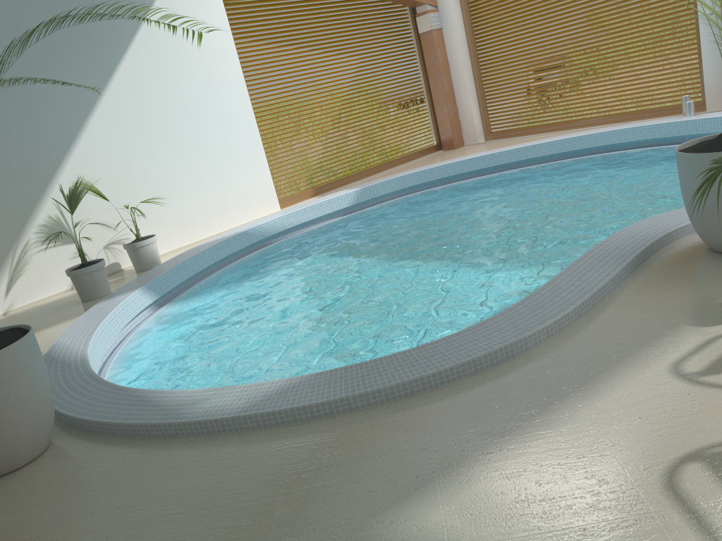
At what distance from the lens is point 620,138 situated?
8.98 metres

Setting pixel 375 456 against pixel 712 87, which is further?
pixel 712 87

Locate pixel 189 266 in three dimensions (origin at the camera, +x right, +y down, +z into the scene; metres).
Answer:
(-2.00, -0.05, 7.29)

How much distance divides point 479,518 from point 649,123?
26.6ft

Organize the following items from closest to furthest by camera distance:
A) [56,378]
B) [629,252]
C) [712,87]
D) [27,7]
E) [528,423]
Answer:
[528,423] → [629,252] → [56,378] → [27,7] → [712,87]

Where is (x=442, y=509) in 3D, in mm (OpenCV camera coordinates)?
(280, 824, 2153)

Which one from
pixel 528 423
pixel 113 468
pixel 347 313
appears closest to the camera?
pixel 528 423

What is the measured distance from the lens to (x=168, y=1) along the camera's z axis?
8.27 meters

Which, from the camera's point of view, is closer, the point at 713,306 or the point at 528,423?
the point at 528,423

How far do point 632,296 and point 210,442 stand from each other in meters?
2.38

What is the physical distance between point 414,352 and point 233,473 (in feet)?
3.59

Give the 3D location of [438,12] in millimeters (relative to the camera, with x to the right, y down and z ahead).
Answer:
(1404, -4699, 11370)

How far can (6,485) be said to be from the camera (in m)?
3.09

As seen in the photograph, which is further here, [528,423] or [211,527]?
[528,423]

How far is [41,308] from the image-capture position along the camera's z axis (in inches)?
273

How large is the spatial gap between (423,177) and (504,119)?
9.83 feet

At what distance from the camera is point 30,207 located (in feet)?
23.7

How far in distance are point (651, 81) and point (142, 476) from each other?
31.4 feet

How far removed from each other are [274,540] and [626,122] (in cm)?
930

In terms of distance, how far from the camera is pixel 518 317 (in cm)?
337

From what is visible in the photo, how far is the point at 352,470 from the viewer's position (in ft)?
8.22

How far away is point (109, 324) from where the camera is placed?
5.55m

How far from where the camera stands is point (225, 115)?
889 centimetres
